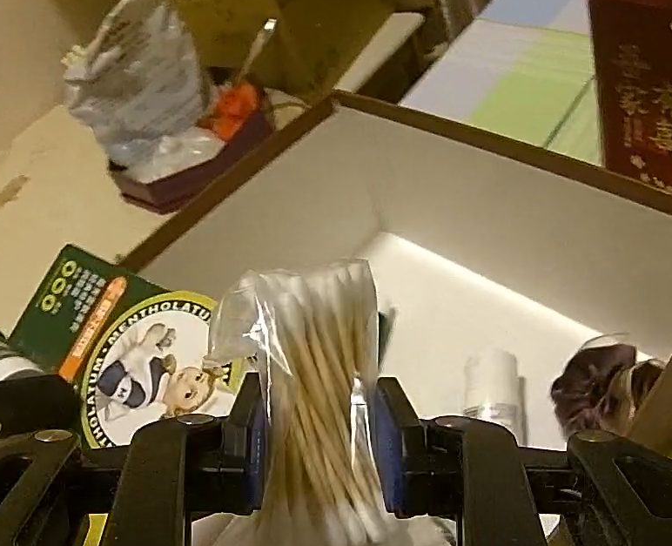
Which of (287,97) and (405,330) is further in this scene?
(287,97)

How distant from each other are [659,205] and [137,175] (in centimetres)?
92.1

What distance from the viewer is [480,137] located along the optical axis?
0.303 m

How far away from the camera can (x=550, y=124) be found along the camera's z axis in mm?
457

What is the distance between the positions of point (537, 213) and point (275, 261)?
0.152 m

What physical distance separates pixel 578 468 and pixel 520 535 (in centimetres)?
2.0

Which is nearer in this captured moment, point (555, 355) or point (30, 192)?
point (555, 355)

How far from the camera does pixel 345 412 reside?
12.8cm

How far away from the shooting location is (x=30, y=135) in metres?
1.433

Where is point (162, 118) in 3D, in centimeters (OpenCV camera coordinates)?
(-30.0, -26.5, 106.9)

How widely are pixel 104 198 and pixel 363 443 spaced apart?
110.3 cm

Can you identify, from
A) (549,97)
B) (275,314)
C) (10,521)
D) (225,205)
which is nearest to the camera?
(10,521)

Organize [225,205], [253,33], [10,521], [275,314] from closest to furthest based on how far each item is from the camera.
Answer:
[10,521] → [275,314] → [225,205] → [253,33]

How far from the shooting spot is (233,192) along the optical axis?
33.6 cm

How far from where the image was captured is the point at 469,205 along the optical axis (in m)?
0.344

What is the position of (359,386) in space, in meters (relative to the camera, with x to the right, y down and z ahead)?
(0.005, 0.023, 0.130)

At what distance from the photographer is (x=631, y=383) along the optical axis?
267 mm

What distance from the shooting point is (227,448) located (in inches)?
3.62

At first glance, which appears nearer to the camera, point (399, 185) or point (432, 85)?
point (399, 185)

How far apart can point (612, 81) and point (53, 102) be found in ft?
4.936

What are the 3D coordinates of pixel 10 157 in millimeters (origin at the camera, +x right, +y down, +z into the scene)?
(-780, -271, 1395)

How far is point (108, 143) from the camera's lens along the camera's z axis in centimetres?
106.6

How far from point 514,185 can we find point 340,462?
216 mm
